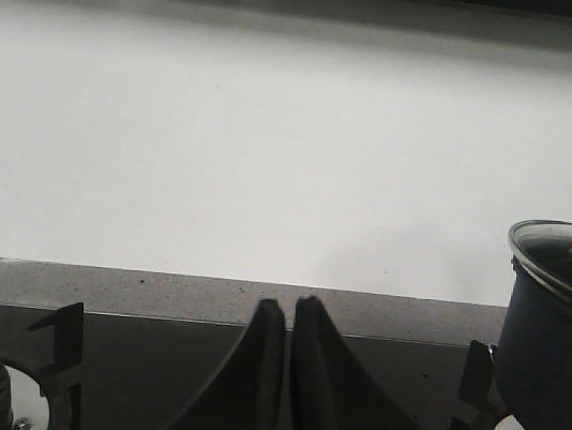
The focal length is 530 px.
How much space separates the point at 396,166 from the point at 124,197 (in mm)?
281

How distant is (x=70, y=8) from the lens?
0.478 m

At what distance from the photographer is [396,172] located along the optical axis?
1.764ft

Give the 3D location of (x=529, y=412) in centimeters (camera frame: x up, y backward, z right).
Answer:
(-11.0, -30.4, 13.7)

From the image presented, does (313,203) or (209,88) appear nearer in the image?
(209,88)

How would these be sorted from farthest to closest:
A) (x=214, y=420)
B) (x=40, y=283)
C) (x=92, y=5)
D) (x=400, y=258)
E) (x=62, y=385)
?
(x=400, y=258), (x=40, y=283), (x=92, y=5), (x=62, y=385), (x=214, y=420)

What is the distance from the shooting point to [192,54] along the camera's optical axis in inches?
19.40

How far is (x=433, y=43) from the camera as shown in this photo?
495 mm

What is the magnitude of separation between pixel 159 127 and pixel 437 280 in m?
0.338

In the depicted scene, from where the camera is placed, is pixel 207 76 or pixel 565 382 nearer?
pixel 565 382

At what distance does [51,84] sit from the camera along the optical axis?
50.3cm

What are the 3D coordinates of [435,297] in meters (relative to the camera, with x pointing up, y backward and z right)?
(-0.091, -0.591, 0.166)

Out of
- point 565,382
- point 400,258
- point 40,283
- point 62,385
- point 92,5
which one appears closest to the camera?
point 565,382

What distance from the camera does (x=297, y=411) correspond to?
98 millimetres

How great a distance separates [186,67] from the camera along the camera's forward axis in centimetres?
49.7

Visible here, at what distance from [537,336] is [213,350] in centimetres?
26.1

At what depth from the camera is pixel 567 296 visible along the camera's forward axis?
271 millimetres

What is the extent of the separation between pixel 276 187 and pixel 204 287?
0.430 feet

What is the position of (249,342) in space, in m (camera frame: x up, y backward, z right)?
(-0.022, -0.091, -0.006)

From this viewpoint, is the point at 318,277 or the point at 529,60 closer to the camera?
the point at 529,60

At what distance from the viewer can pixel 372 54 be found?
1.629 feet

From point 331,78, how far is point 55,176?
0.965 feet

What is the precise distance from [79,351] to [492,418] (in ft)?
0.997
